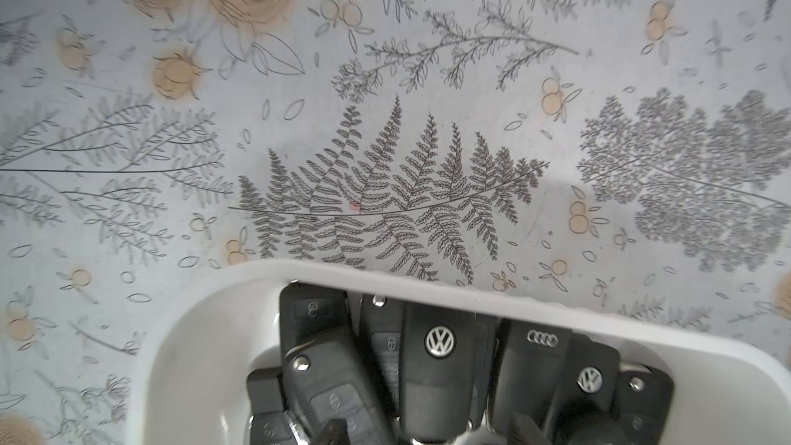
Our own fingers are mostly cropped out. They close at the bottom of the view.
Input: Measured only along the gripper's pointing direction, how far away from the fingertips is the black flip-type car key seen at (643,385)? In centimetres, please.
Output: 5
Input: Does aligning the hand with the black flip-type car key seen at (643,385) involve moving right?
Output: yes
